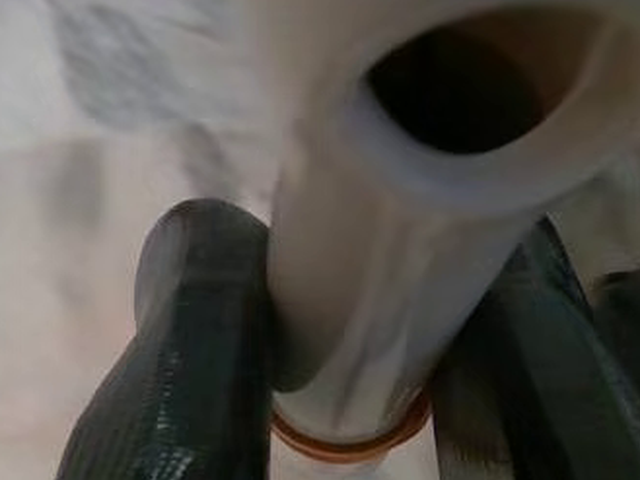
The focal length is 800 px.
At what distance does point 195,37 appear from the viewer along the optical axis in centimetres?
111.3

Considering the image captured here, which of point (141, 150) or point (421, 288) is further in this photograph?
point (141, 150)

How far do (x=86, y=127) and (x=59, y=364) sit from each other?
11.74 inches

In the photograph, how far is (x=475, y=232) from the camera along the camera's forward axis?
6.5cm

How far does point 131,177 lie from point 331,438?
2.876ft

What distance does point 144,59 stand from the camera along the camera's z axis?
1043mm

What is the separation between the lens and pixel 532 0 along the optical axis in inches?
2.84

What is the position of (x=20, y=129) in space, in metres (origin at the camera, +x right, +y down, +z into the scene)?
(-0.344, -0.128, 0.895)

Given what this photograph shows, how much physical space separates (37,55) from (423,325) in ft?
3.217

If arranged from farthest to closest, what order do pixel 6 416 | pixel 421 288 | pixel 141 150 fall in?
pixel 141 150
pixel 6 416
pixel 421 288

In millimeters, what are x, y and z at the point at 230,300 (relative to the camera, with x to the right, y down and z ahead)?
(-8, 6, 74)

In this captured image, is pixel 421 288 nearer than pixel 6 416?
Yes

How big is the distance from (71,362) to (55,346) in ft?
0.074

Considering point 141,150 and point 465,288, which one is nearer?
point 465,288

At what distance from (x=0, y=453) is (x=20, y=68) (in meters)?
0.454

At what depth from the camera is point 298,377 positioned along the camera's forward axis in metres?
0.086

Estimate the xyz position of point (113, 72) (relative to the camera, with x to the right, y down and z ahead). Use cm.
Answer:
(-26.5, -21.5, 100.4)

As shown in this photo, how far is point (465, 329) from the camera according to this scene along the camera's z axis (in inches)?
3.03

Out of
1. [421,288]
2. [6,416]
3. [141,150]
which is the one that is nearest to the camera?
[421,288]

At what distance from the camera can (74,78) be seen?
96.9 cm

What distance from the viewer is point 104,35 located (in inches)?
40.53

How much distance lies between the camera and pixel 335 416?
0.300ft
